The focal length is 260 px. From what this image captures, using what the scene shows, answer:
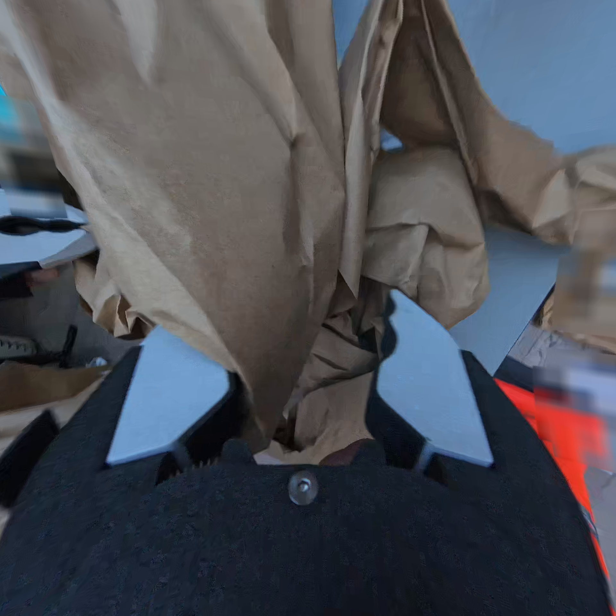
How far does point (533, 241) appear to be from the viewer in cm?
24.2

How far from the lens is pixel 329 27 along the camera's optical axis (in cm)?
10.1

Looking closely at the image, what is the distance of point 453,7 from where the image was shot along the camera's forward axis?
0.276m

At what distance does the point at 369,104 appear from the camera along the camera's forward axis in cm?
11.3

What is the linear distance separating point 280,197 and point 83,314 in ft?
8.434

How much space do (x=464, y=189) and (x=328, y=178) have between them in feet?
0.379

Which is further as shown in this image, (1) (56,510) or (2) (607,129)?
(2) (607,129)

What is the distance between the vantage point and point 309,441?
0.844 feet

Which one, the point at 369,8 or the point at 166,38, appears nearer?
the point at 166,38

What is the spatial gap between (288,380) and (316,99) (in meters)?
0.114

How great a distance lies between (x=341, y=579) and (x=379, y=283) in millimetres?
170

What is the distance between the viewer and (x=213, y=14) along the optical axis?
7.9 centimetres

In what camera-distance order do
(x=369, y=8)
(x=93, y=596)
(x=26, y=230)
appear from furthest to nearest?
(x=26, y=230), (x=369, y=8), (x=93, y=596)

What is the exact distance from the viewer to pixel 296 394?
0.847 ft

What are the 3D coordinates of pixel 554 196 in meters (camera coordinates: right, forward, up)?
(0.176, 0.185, 0.080)

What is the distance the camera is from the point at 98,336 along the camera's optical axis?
189.5 cm

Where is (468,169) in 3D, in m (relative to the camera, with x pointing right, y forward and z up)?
(0.109, 0.175, 0.094)
